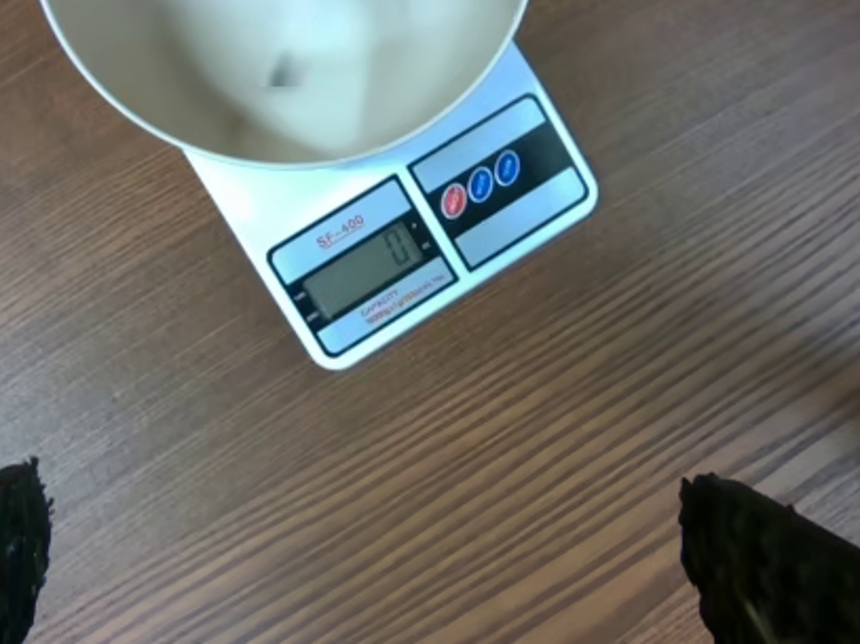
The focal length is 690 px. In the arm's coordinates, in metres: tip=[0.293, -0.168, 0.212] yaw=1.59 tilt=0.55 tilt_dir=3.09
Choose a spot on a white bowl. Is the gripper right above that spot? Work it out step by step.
White bowl: at (252, 30)
Going straight down, the gripper lands at: (357, 382)
Error right in the picture ≈ -0.048 m
Error up in the picture ≈ 0.152 m
Picture right, in the arm's axes = (cos(yaw), sin(yaw)) = (cos(1.59), sin(1.59)) = (-0.019, 1.000)
Picture up, in the arm's axes = (-sin(yaw), cos(yaw)) = (-1.000, -0.019)
Move = error right · picture right + error up · picture up = -0.048 · (-0.019, 1.000) + 0.152 · (-1.000, -0.019) = (-0.151, -0.051) m
New position = tip + move = (0.293, -0.168) + (-0.151, -0.051) = (0.142, -0.219) m
Distance to move = √((-0.151)² + (-0.051)²) = 0.159 m
Lined up (within 0.02 m)? 0.159 ≥ 0.02, so no
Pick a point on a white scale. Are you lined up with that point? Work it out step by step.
White scale: at (423, 245)
Going straight down, the gripper lands at: (357, 382)
Error right in the picture ≈ 0.028 m
Error up in the picture ≈ 0.061 m
Picture right, in the arm's axes = (cos(yaw), sin(yaw)) = (cos(1.59), sin(1.59)) = (-0.019, 1.000)
Picture up, in the arm's axes = (-sin(yaw), cos(yaw)) = (-1.000, -0.019)
Move = error right · picture right + error up · picture up = 0.028 · (-0.019, 1.000) + 0.061 · (-1.000, -0.019) = (-0.062, 0.027) m
New position = tip + move = (0.293, -0.168) + (-0.062, 0.027) = (0.231, -0.141) m
Distance to move = √((-0.062)² + 0.027²) = 0.068 m
Lined up (within 0.02 m)? 0.068 ≥ 0.02, so no
